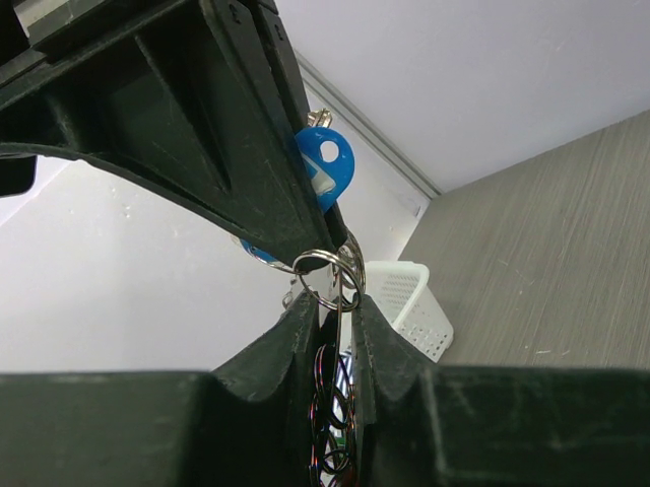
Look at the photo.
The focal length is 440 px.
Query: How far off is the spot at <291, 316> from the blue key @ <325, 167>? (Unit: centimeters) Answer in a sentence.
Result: Between the blue key @ <325, 167> and the spot at <291, 316>, the distance is 4.4 cm.
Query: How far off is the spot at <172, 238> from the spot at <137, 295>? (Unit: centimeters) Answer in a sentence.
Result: Between the spot at <137, 295> and the spot at <172, 238>, the distance is 11.1 cm.
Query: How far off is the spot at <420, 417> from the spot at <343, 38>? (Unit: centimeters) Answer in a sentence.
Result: Between the spot at <343, 38> and the spot at <420, 417>, the distance is 86.4 cm.
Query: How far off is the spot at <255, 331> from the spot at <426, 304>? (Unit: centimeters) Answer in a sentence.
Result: Between the spot at <426, 304> and the spot at <255, 331>, the distance is 37.5 cm.
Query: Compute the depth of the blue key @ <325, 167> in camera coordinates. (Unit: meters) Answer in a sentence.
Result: The blue key @ <325, 167> sits 0.129 m from the camera.
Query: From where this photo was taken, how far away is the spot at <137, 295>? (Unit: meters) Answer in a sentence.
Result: Looking through the camera, the spot at <137, 295> is about 0.737 m away.
